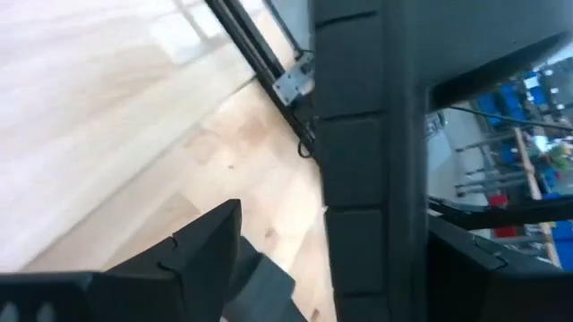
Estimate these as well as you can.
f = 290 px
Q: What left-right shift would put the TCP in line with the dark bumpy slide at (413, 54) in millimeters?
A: I'd say 18 mm right.
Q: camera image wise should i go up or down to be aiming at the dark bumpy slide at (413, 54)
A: Needs to go up.
